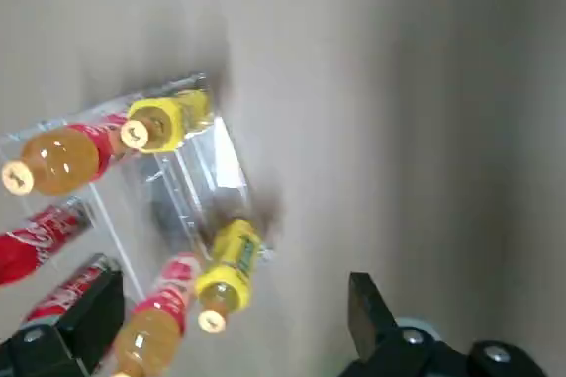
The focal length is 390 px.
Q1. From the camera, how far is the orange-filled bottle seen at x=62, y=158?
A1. 0.357 m.

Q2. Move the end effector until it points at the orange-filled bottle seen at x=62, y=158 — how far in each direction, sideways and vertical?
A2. Left: 0.178 m / up: 0.020 m.

